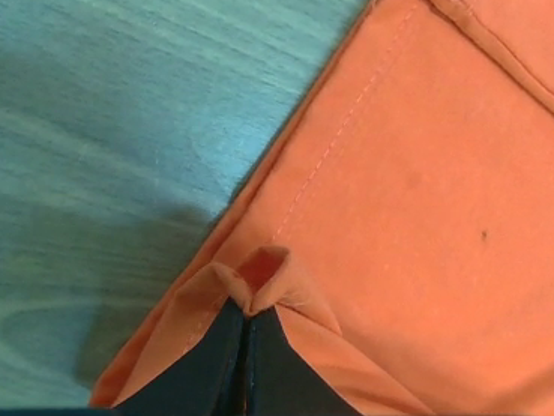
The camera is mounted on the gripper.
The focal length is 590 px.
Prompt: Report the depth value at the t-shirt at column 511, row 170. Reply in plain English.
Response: The camera is separated from the t-shirt at column 511, row 170 by 0.215 m.

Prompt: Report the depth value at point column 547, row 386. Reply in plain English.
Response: The camera is separated from point column 547, row 386 by 0.244 m.

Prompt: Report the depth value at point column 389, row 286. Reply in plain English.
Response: The camera is separated from point column 389, row 286 by 0.205 m.

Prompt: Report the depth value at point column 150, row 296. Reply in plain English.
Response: The camera is separated from point column 150, row 296 by 0.174 m.

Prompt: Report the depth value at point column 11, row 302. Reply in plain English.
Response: The camera is separated from point column 11, row 302 by 0.159 m.

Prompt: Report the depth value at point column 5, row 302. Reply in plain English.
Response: The camera is separated from point column 5, row 302 by 0.158 m.

